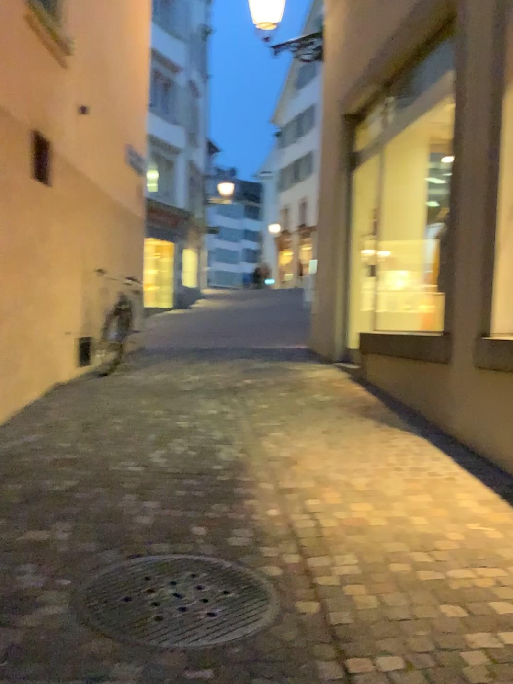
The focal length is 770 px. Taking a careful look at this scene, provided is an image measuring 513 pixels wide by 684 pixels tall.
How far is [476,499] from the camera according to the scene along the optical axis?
3.70 meters

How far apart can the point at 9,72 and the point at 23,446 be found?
233 cm

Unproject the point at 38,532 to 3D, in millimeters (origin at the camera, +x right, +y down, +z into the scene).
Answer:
(-891, 777, 3111)

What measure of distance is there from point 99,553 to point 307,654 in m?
1.01

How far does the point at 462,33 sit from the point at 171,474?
3.00 meters

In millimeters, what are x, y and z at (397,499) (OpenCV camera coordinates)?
(688, 771, 3722)

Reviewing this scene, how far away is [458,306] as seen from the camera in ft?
14.9

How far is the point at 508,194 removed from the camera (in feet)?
14.6

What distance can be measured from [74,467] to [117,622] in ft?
5.54

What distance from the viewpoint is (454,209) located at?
180 inches

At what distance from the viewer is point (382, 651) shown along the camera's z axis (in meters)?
2.34

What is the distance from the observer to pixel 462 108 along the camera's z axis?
14.8ft

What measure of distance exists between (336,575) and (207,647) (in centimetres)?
73

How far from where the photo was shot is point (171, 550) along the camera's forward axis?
304 centimetres

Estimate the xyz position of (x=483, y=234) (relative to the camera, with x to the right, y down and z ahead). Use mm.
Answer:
(1323, -627, 4490)

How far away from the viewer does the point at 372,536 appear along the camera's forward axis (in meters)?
3.29

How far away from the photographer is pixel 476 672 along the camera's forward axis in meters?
2.21
